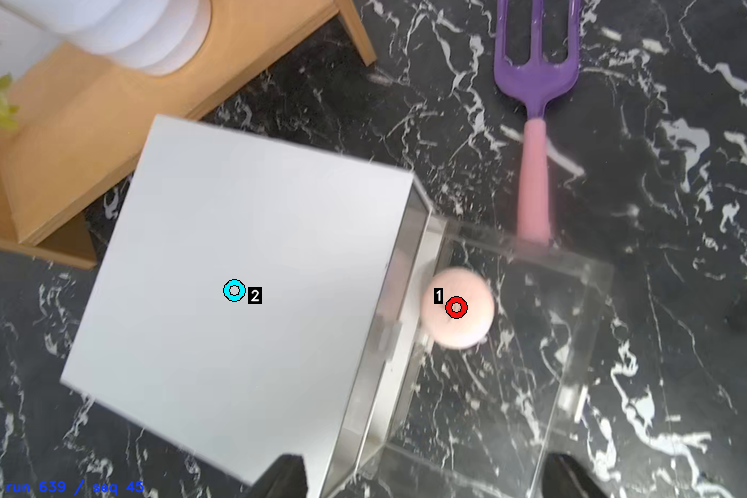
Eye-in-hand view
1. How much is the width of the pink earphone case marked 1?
49 mm
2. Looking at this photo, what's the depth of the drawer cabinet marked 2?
187 mm
